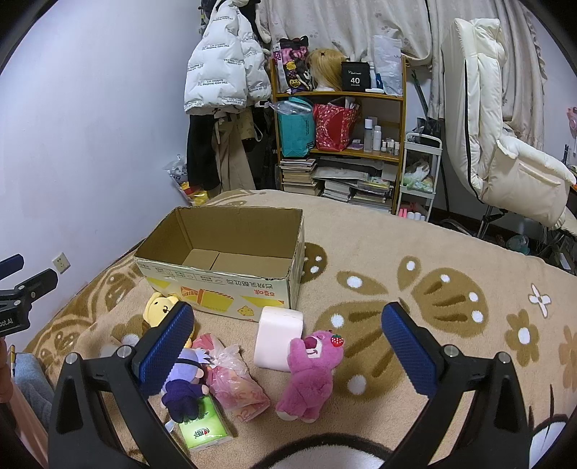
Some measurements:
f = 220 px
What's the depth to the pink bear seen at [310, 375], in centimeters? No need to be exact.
The camera is 20 cm from the pink bear seen at [310, 375].
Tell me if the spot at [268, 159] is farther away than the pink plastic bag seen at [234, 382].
Yes.
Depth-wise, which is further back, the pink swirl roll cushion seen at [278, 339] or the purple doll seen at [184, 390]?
The pink swirl roll cushion, by depth.
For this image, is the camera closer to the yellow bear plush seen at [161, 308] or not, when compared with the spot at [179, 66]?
Yes.
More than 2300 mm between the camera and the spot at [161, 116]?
No.
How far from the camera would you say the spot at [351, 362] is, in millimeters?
Approximately 254 mm.
